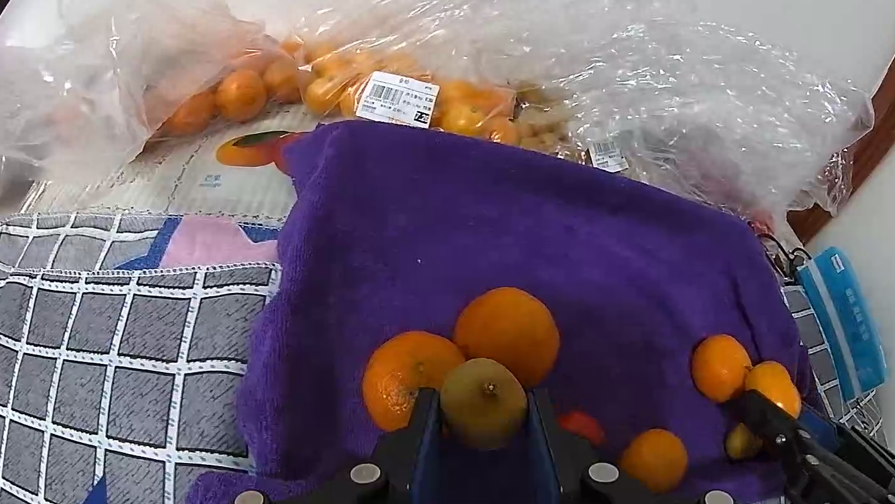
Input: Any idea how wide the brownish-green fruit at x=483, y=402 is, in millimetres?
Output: 27 mm.
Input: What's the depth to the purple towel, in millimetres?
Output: 200 mm.
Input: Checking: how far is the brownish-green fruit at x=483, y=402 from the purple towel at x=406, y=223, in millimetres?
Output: 121 mm.
